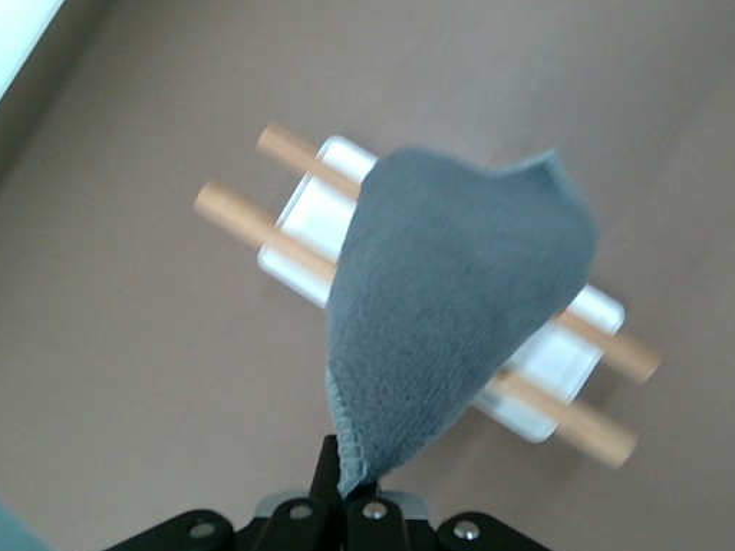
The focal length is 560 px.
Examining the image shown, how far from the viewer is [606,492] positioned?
0.370 meters

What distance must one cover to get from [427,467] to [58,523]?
0.287 metres

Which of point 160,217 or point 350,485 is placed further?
point 160,217

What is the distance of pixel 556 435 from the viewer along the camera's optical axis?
0.376 m

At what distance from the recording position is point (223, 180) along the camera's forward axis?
1.362 ft

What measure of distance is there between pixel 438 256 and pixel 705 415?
28.4 centimetres

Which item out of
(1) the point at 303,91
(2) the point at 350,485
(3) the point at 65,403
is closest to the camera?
(2) the point at 350,485

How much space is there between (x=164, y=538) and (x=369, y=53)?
359 mm

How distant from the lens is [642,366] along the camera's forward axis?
0.273 metres

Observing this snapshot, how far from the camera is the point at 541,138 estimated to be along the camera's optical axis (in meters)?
0.377

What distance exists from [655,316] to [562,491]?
0.439 ft

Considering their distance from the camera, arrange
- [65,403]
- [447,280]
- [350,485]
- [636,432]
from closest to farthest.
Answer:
[350,485] < [447,280] < [636,432] < [65,403]

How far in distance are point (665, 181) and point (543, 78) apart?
10.8 centimetres

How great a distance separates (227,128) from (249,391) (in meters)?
0.195

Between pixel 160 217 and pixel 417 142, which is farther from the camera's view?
pixel 160 217

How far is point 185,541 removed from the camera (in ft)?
0.353

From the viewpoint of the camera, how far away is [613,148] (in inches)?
14.54

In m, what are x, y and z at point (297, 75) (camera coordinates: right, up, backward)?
(-0.051, 0.147, -0.406)

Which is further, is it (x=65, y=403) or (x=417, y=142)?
(x=65, y=403)

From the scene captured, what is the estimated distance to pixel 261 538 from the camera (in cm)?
11.0

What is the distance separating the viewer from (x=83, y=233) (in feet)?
1.421

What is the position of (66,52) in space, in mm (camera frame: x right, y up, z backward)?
(-236, 176, -436)

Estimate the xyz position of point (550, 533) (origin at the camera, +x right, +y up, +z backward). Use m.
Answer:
(0.124, -0.174, -0.376)
